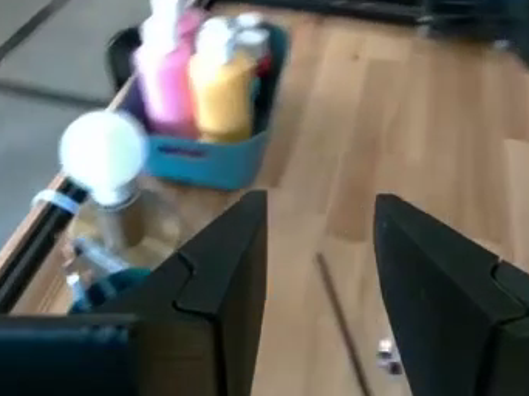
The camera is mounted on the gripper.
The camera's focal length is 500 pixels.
Q1. Would swinging the camera right bring the bottle at (x=161, y=58) closer to the middle of the image?
A1. no

Q2. If the gripper's lateral error is its position minus the bottle at (x=161, y=58)'s, with rightward positive in the camera view, is that error positive or negative?
A2. positive

Q3. I want to add a text label beside the cap at (x=102, y=141) on its side facing the gripper. Should it go to the right or left of the cap at (x=102, y=141)?
A3. right

